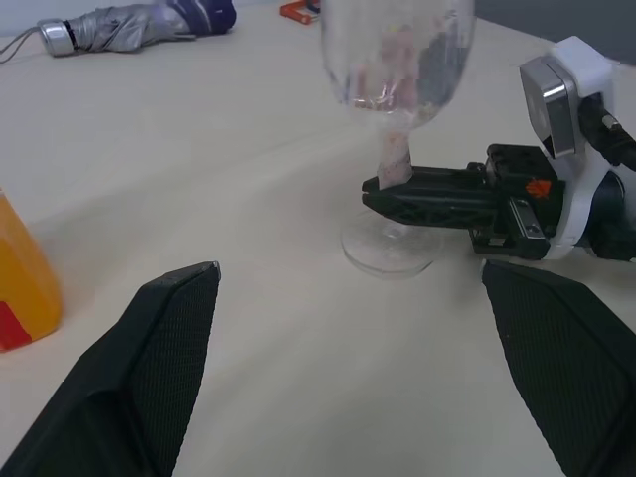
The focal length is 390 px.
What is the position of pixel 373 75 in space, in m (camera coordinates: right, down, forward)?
(0.026, -0.075, 0.179)

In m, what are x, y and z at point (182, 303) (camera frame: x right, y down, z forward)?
(-0.027, 0.013, 0.078)

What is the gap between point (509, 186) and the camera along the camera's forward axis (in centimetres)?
21.1

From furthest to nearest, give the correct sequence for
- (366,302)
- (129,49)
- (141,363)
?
(129,49) > (366,302) > (141,363)

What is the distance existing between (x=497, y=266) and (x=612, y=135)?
104mm

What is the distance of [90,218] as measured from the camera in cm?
26.9

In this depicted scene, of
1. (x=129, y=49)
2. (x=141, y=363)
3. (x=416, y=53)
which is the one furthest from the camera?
(x=129, y=49)

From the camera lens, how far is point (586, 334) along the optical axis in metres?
0.07

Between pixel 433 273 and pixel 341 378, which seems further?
pixel 433 273

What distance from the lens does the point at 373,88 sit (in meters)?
0.18

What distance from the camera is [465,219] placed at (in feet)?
0.74

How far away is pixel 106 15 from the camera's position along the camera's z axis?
0.46 metres

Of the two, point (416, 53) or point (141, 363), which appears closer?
point (141, 363)

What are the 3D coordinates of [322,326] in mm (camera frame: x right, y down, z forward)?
(3, 49, 223)

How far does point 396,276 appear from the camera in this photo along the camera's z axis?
253mm

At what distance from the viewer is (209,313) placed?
0.09 m

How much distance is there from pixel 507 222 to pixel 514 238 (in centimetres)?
1.3

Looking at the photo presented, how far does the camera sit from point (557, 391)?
0.07m

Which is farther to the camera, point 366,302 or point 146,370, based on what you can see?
point 366,302

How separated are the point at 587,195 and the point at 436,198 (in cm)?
7.3

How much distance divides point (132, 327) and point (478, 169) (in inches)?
9.00

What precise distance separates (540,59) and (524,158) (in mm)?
56
